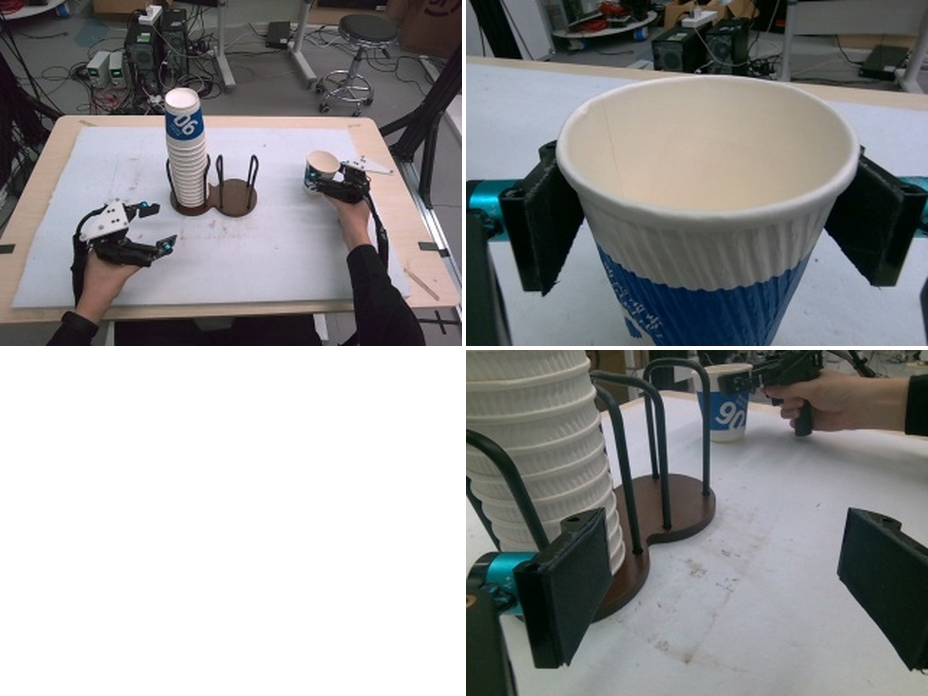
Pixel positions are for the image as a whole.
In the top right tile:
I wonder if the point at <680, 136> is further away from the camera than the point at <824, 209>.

Yep

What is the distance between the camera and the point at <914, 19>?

1457 mm

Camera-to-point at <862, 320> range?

134 mm

